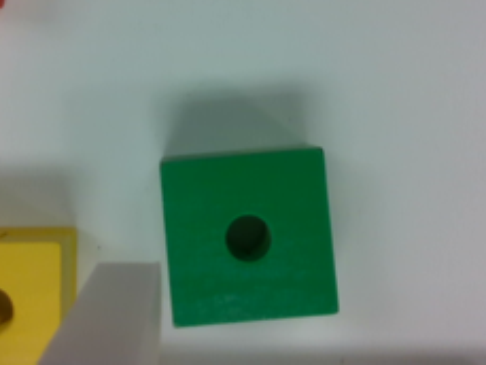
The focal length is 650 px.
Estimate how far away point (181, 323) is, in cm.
21.9
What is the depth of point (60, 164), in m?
0.25
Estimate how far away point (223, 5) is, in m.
0.25
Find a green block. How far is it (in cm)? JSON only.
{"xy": [251, 257], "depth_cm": 22.6}
